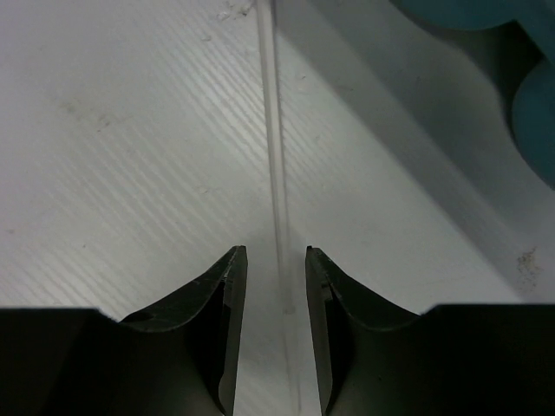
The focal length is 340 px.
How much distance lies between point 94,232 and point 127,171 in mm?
31

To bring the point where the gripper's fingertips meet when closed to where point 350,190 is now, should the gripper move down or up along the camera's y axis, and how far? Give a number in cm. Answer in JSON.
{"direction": "up", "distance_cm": 2.9}

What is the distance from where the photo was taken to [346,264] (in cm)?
16.6

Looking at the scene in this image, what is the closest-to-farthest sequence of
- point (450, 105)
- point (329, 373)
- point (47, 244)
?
point (329, 373) < point (47, 244) < point (450, 105)

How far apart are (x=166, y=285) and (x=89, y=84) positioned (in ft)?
0.319

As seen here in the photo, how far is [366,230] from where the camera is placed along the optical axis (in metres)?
0.167

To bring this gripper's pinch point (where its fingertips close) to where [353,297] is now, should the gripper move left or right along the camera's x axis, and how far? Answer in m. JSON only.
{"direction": "right", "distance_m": 0.020}

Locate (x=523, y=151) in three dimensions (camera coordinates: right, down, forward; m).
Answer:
(0.126, -0.028, 0.171)

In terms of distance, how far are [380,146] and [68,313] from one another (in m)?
0.158

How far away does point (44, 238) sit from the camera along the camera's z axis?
149mm

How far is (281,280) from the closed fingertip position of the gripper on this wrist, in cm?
1.9

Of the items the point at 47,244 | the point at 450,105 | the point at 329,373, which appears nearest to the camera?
the point at 329,373

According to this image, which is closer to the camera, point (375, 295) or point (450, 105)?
point (375, 295)

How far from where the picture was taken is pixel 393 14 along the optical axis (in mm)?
169

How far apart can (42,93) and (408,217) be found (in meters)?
0.180

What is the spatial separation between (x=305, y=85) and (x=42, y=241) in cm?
14.0

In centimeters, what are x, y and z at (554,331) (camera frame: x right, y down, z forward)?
(2.7, 1.2, 3.3)

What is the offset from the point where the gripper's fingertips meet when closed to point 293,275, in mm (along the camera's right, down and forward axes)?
(9, 12, 14)

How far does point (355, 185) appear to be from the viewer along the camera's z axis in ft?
0.547

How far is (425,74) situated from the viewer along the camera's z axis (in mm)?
171

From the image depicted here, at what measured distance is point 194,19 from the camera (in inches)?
6.22

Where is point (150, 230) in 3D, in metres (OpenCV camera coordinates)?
(-0.056, 0.011, 0.155)

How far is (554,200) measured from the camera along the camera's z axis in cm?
17.9

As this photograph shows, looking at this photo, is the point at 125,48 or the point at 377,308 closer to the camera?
the point at 377,308

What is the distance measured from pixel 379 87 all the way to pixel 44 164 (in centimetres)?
16.0

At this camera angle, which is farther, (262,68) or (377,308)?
(262,68)

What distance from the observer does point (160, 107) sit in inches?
6.14
